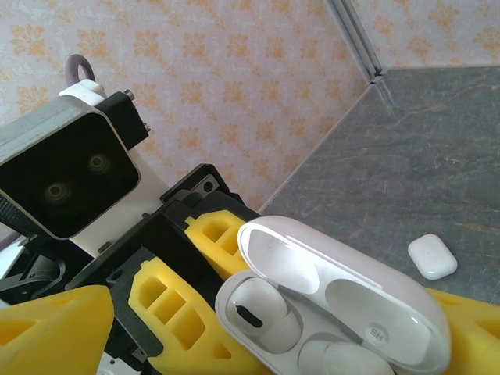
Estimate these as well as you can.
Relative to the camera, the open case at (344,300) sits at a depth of 7.8 cm.
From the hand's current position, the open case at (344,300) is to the right.
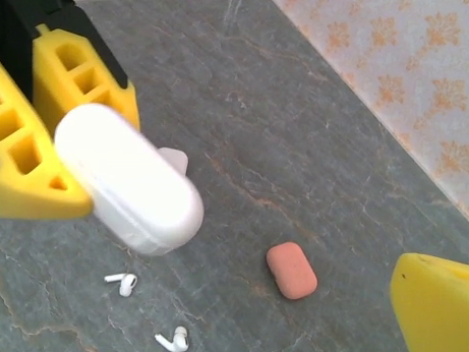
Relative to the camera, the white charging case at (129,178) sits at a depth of 13.1 cm.
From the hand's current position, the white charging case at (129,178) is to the left.
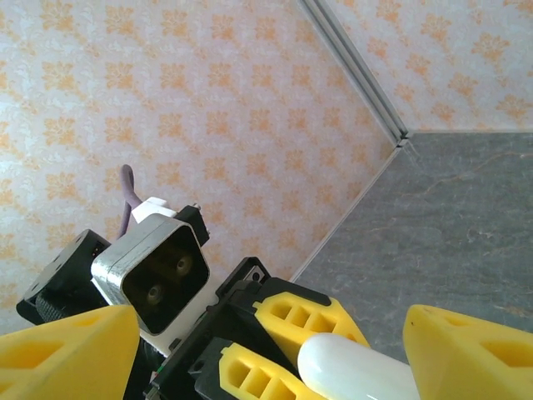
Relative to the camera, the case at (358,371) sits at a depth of 11.7 cm.
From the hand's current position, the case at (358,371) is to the right.
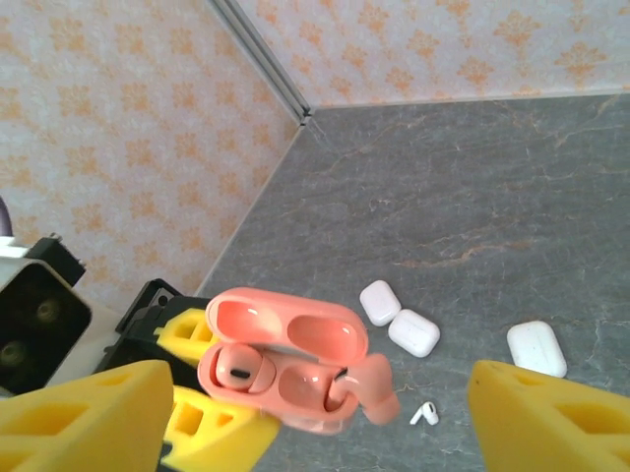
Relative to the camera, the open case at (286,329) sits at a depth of 13.4 cm.
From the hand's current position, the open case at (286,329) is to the left.
